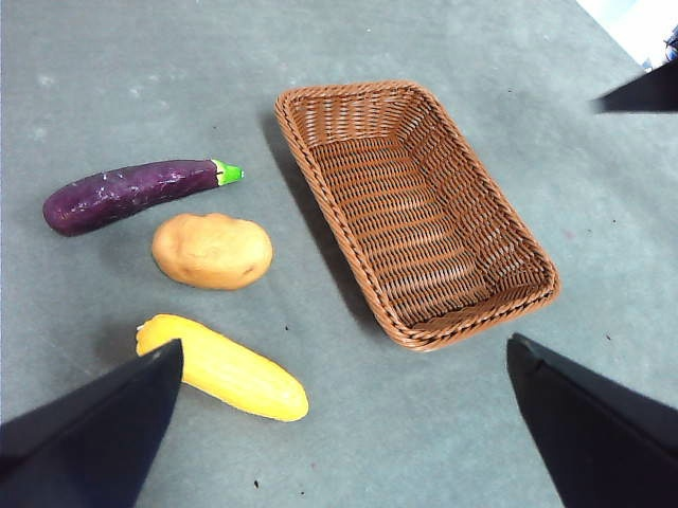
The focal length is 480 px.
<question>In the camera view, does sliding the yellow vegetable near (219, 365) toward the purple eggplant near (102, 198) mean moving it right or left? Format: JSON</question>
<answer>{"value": "left"}</answer>
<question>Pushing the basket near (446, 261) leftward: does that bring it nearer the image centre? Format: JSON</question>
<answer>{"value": "yes"}</answer>
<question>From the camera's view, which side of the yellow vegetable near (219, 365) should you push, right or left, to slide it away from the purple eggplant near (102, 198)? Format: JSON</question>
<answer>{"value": "left"}</answer>
